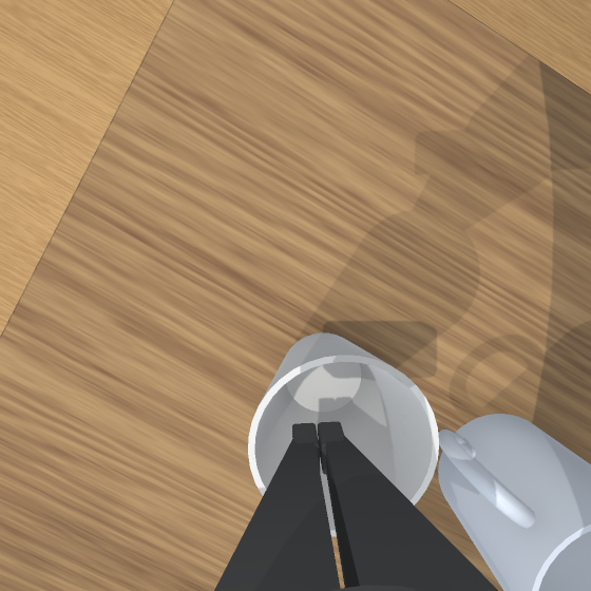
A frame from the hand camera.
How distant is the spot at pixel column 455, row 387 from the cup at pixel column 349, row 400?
Straight line: 0.077 meters.
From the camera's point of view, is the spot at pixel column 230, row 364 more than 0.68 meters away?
No.
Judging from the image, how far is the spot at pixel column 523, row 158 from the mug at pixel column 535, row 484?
Roughly 0.202 meters in a straight line.
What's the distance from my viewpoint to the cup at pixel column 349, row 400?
Approximately 0.273 meters.
